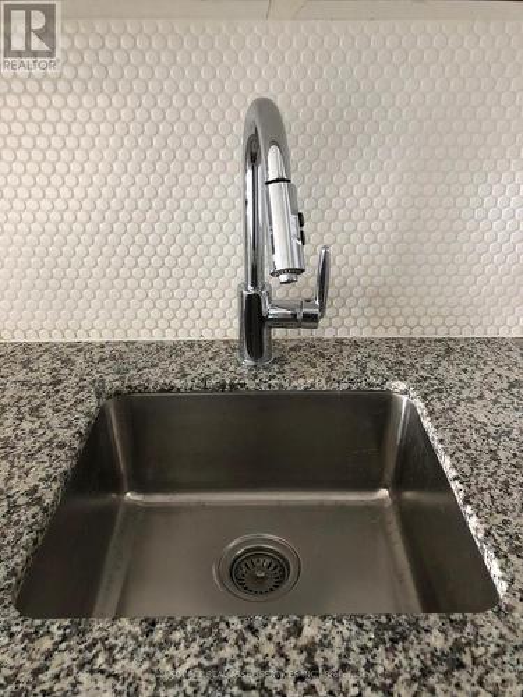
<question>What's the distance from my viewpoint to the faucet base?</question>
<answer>1071mm.</answer>
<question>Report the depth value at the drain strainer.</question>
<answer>1029mm.</answer>
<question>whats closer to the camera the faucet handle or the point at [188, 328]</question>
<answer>The faucet handle.</answer>
